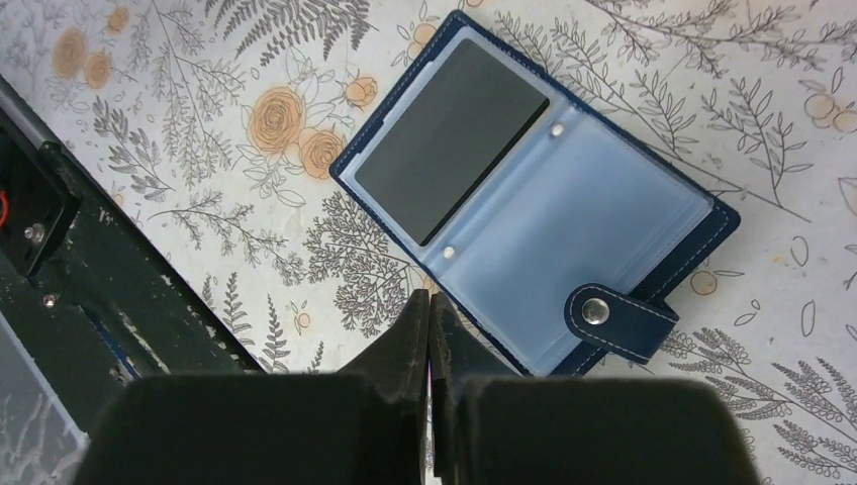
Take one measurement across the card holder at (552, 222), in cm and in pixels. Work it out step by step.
Real span ≈ 16.6 cm
Edge pixels: (379, 107), (673, 324)
Span in the image = sqrt((673 - 379)^2 + (324 - 107)^2) = 365 px
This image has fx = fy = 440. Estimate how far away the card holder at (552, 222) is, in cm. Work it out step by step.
Distance from the camera = focal length * real span / span in the image = 440 * 16.6 / 365 = 20.0 cm
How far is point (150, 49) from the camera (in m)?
0.300
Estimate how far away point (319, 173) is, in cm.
24.0
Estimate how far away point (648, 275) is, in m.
0.169
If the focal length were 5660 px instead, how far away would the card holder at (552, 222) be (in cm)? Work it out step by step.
Distance from the camera = focal length * real span / span in the image = 5660 * 16.6 / 365 = 257.4 cm
